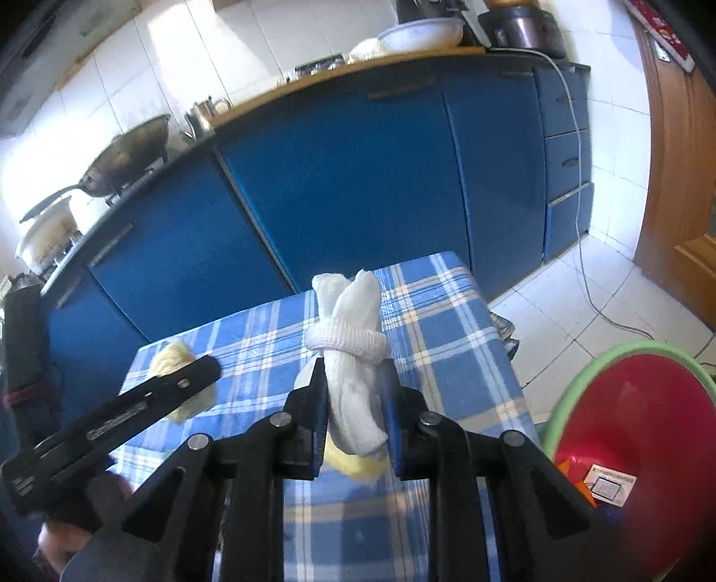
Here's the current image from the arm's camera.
What's the z-distance of pixel (448, 242) from the camera (centimetres)?

approx. 67.2 cm

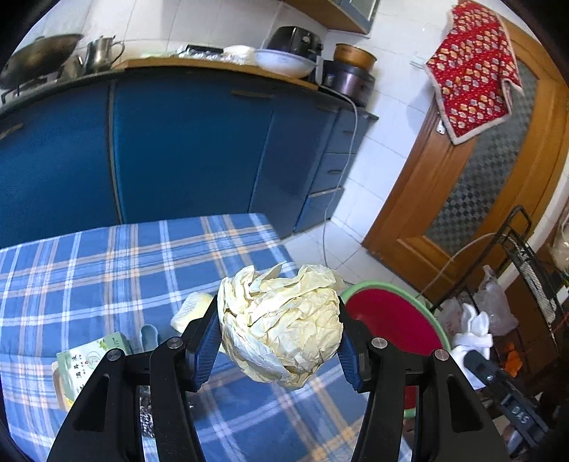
What's the z-distance of pixel (93, 261) from the camera (centimetres)?

approx. 21.9 cm

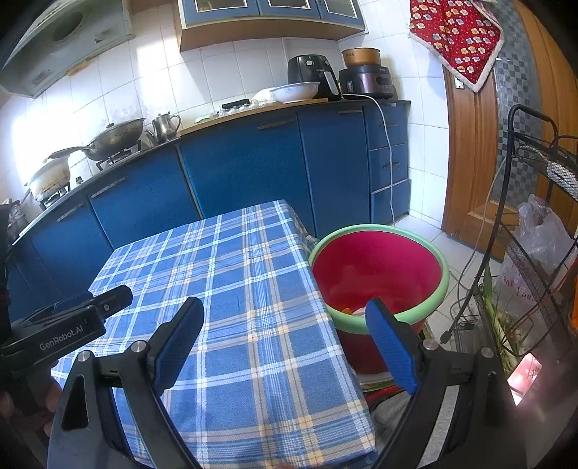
What's the z-distance of pixel (380, 223) from the camera (centimetres)?

approx. 129.0 cm

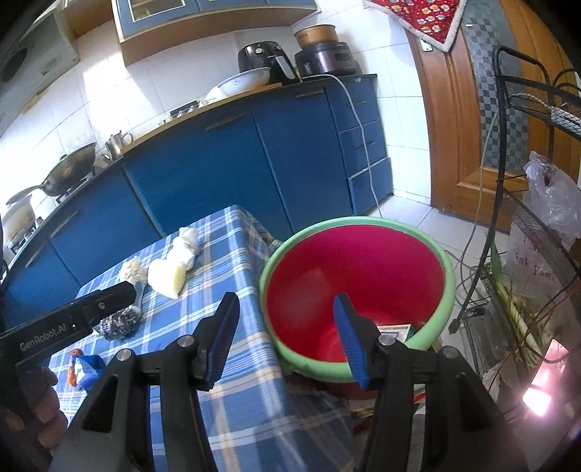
What's the z-distance of pixel (380, 103) from the camera (centimetres)?

approx. 100.7 cm

